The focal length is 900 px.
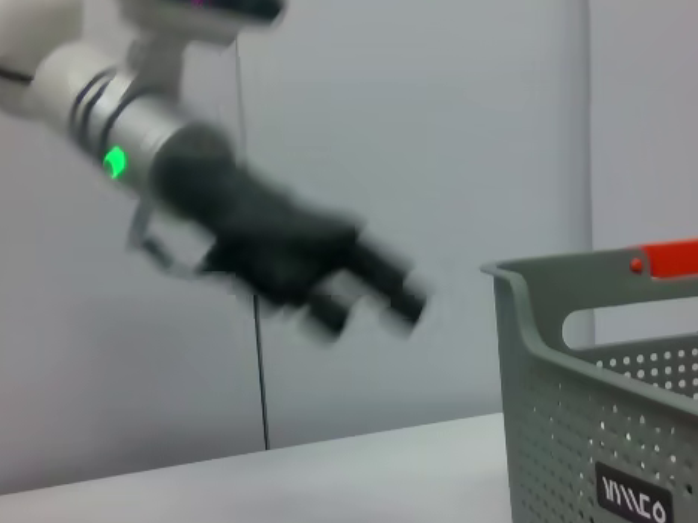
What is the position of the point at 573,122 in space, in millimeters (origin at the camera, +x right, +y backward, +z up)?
(230, -936, 142)

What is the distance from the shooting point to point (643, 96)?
2.747ft

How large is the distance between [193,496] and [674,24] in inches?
22.51

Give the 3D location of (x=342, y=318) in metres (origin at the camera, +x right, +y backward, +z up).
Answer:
(-0.004, -0.531, -0.033)

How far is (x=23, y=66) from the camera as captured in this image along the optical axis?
57.9 centimetres

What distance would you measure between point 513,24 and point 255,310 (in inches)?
15.04

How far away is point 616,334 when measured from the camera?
927mm

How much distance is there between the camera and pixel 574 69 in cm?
92.6

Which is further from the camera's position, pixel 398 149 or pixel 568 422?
pixel 398 149

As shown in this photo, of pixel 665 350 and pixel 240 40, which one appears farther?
pixel 240 40

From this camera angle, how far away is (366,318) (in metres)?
0.92

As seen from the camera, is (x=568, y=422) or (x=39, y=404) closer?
(x=568, y=422)

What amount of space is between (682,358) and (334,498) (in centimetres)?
28.4

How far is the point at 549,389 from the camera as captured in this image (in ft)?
1.55

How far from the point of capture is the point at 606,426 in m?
0.42

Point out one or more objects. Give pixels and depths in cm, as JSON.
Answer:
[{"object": "bin", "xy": [659, 467], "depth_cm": 38.5}]

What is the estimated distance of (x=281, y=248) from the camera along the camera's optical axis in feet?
1.66

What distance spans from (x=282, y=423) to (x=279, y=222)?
1.491 ft
